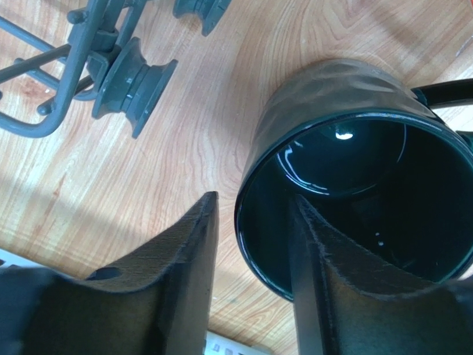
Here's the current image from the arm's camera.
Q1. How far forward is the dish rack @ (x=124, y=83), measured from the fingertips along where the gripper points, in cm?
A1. 0.8 cm.

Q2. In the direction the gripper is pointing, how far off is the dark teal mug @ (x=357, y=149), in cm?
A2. 4.4 cm.

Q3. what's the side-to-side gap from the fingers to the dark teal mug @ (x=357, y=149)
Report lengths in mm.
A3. 52 mm right.

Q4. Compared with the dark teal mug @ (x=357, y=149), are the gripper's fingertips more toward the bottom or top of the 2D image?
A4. Bottom.

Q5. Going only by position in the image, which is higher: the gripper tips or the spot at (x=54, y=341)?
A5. The gripper tips.

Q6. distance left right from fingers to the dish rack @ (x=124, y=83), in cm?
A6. 3.9 cm left.

